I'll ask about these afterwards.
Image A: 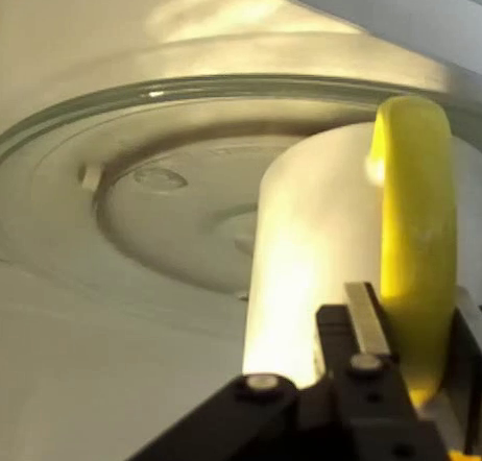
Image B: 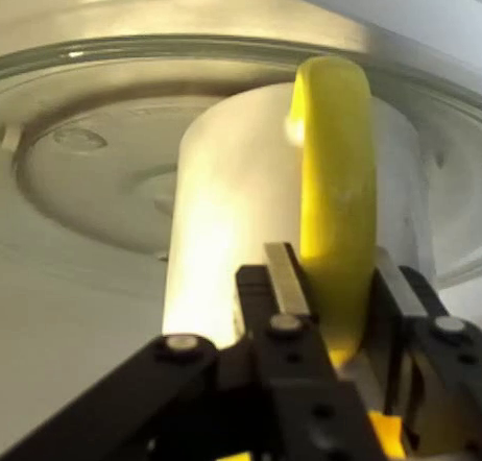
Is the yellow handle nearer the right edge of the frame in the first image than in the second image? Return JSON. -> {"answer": "yes"}
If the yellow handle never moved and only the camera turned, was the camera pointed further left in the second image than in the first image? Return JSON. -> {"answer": "no"}
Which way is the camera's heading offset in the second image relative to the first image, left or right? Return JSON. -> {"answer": "right"}
